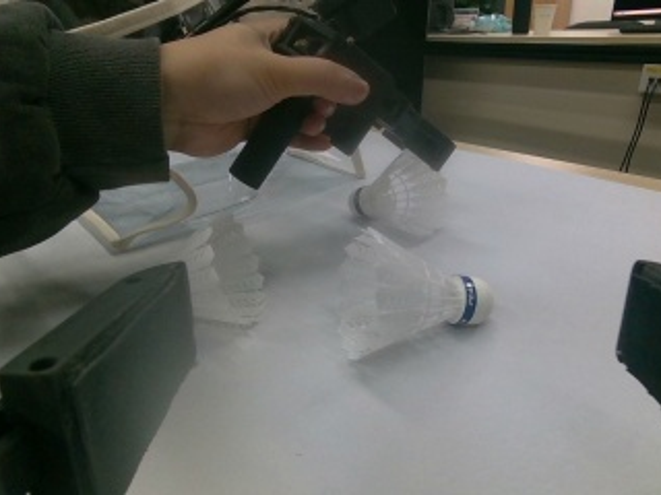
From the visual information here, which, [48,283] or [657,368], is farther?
[48,283]

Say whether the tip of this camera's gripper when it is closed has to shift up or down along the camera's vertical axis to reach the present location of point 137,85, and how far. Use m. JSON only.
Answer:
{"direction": "up", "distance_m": 0.090}

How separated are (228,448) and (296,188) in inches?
11.87

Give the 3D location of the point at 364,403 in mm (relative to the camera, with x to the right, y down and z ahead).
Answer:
(15, 69, 197)

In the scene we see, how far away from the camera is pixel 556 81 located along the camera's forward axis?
1.503m

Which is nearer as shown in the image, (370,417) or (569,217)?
(370,417)

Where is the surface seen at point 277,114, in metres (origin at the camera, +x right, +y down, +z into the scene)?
(-0.033, -0.086, 0.292)

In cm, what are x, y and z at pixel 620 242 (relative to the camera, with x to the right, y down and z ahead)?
(20.9, -0.4, 30.6)

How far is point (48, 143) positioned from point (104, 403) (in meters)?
0.214

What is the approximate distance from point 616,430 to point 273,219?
287 millimetres

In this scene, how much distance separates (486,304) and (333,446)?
0.350 ft

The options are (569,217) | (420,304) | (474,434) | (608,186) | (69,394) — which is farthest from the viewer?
(608,186)

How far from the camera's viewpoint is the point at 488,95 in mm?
1708

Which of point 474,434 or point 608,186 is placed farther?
point 608,186

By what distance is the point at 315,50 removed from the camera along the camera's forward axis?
0.265 meters

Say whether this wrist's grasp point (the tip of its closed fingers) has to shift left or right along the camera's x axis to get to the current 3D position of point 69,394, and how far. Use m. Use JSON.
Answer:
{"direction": "left", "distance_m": 0.049}

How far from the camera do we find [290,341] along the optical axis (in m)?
0.239

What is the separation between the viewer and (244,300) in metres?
0.276

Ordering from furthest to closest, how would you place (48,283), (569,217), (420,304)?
(569,217) → (48,283) → (420,304)

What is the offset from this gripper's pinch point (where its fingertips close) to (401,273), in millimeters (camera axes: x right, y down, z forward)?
(15, 5, 93)

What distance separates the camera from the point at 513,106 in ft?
5.410

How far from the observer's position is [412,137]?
290mm

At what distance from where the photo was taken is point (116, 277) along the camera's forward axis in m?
0.313

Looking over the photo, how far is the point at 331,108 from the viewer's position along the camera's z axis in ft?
0.953

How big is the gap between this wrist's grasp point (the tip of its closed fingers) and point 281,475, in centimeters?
10.3

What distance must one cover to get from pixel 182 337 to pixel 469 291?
0.555 ft

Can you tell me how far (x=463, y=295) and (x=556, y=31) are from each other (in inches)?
67.97
